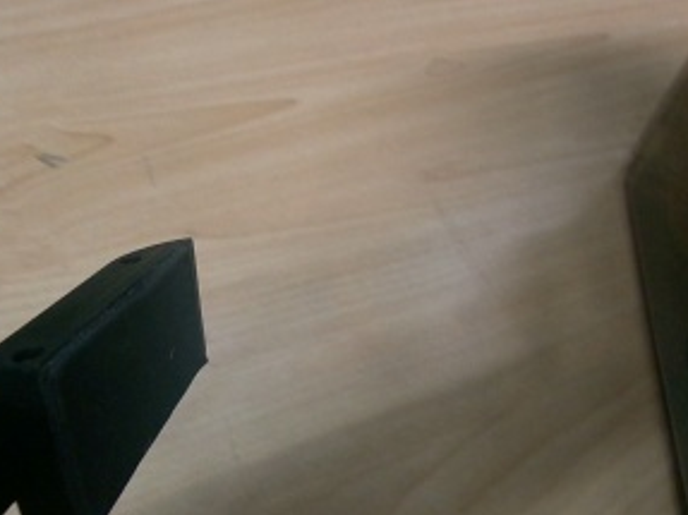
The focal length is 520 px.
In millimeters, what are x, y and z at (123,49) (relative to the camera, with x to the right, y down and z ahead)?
(-93, -89, 229)

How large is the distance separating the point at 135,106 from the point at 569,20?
0.222 m

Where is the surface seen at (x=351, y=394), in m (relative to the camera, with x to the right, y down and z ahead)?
(0.003, 0.042, 0.160)

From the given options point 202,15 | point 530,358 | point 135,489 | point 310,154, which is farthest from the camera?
point 202,15

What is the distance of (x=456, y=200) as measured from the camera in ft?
0.657

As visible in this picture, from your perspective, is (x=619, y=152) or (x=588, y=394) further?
(x=619, y=152)

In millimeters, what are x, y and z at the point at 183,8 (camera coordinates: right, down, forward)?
(-74, -116, 246)

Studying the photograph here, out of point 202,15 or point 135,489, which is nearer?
point 135,489

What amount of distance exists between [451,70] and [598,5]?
113 millimetres

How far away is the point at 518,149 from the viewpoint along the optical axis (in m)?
0.216

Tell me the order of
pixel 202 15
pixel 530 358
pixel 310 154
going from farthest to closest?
pixel 202 15 > pixel 310 154 > pixel 530 358

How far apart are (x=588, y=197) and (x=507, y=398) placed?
96 millimetres

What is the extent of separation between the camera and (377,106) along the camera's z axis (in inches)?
8.79

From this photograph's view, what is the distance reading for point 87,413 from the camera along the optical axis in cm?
6.8

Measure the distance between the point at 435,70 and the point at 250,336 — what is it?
150mm

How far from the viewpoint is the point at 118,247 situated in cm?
18.1

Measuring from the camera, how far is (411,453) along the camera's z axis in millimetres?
153

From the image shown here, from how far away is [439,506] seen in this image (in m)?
0.146

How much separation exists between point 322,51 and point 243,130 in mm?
60

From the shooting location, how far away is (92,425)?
7.0cm

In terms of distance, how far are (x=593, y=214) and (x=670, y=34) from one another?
14.9cm

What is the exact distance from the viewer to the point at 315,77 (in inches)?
9.03

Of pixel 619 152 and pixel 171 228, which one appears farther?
pixel 619 152
